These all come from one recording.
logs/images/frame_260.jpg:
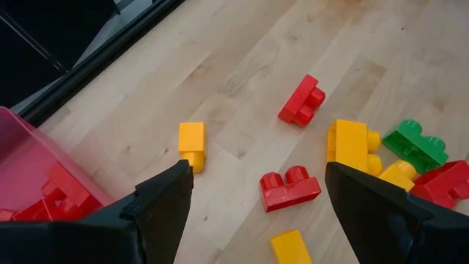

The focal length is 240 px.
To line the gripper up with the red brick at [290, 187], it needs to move 5.0cm to the right.
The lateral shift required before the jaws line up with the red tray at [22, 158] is 29.5cm to the left.
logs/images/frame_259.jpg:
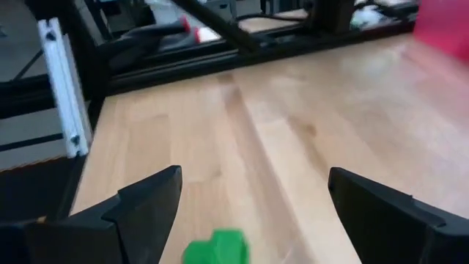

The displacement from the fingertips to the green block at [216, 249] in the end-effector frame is 2.2cm to the left, 6.3cm down and 1.5cm forward.
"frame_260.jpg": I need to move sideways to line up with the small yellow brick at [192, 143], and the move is 6.4cm to the left.
